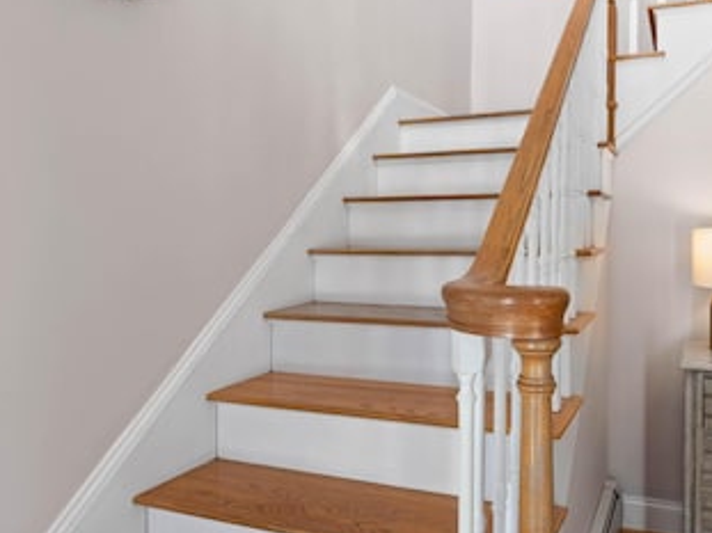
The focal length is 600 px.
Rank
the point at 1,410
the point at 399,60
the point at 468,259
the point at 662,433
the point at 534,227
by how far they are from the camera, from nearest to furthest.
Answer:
the point at 534,227 → the point at 1,410 → the point at 468,259 → the point at 662,433 → the point at 399,60

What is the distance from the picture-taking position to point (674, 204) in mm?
2175

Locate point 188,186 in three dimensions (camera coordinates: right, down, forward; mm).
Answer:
(-442, -233, 1849)

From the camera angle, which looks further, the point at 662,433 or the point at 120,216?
the point at 662,433

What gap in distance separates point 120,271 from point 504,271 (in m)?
1.09

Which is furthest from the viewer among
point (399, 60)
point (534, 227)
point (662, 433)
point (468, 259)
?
point (399, 60)

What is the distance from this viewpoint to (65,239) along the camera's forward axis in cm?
155

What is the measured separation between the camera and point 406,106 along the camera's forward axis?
9.38ft

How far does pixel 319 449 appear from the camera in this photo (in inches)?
65.9

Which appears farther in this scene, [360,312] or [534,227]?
[360,312]

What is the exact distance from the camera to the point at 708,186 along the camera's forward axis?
210cm

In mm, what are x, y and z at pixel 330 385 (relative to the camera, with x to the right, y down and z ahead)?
(-49, 343, 1842)

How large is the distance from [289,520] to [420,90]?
2.16 metres

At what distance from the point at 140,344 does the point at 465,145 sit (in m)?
1.58

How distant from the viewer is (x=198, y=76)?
1.87m

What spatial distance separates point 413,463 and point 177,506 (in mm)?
559

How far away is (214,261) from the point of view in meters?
1.93

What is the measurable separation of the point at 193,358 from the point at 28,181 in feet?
2.02

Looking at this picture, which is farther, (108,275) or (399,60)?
(399,60)

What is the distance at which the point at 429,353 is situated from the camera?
5.83 ft

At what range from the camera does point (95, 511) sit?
5.16 feet

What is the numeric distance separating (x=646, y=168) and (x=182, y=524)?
6.43 ft

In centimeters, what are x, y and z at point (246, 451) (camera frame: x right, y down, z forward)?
(-28, 51, 182)
